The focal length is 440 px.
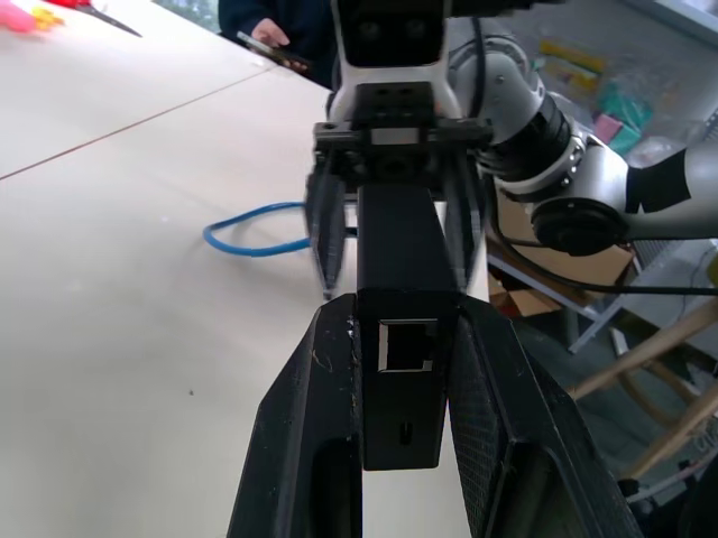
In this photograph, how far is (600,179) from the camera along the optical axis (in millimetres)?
294

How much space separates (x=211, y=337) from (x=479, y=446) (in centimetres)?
21.5

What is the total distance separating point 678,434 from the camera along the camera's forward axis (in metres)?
1.06

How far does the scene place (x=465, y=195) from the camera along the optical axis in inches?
6.63

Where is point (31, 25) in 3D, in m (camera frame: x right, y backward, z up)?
(-0.325, -0.437, 0.246)

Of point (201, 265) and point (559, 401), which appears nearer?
point (559, 401)

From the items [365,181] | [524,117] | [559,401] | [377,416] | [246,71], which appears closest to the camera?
[559,401]

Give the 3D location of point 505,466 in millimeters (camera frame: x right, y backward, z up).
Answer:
(20, -60, -27)

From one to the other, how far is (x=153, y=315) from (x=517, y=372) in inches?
9.14

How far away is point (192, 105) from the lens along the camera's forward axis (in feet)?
1.54

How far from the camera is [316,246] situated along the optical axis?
0.540 feet

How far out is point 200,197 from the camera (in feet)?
1.16

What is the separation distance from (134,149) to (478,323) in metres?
0.37

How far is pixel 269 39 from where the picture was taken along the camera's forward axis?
2.533 ft

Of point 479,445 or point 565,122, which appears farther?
point 565,122

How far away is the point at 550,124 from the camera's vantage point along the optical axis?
0.28 m

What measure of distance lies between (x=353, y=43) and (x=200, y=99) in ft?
1.22

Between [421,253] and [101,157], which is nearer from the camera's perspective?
[421,253]

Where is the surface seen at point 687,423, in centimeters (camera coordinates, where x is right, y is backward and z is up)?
(78.2, -103.8, -36.2)

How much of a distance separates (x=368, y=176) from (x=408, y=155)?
0.066 ft

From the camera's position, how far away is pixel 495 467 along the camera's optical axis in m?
0.06

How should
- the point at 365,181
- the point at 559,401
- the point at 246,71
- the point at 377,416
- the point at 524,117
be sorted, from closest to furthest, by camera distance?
the point at 559,401 → the point at 377,416 → the point at 365,181 → the point at 524,117 → the point at 246,71

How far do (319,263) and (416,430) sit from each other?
0.265ft
